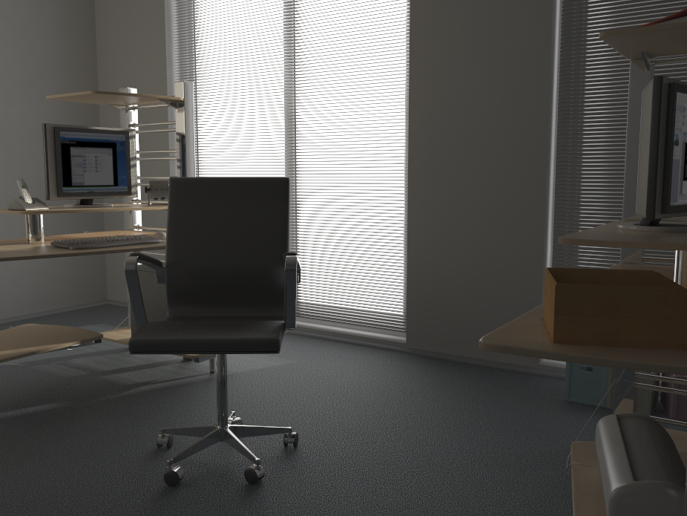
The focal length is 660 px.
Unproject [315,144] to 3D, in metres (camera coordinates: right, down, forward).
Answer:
(-0.19, -0.76, 4.39)

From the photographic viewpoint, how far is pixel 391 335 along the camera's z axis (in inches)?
164

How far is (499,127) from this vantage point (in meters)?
3.51

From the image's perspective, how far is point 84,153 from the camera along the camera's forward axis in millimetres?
3368

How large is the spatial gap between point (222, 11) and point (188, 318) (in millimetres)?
2784

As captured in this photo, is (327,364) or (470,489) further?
(327,364)

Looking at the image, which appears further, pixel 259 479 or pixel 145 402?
pixel 145 402

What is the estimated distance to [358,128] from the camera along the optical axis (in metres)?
4.20

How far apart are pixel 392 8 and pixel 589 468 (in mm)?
2922

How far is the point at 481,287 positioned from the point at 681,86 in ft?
6.52

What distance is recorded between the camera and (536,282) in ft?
11.4

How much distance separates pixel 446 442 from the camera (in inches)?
103

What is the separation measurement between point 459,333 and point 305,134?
1619mm

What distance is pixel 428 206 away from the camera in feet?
12.4

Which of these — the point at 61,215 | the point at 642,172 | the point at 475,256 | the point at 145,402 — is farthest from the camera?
the point at 61,215

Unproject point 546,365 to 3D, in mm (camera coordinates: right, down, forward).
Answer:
(1076, 571, 3505)

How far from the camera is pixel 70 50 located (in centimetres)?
503

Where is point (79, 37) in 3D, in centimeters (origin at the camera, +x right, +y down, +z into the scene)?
(-205, -172, 509)

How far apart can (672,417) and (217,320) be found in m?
1.99

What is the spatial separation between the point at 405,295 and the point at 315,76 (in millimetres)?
1504

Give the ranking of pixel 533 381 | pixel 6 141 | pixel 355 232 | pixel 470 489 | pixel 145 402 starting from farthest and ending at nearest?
1. pixel 6 141
2. pixel 355 232
3. pixel 533 381
4. pixel 145 402
5. pixel 470 489

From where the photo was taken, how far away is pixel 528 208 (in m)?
3.47

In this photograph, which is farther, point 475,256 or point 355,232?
point 355,232
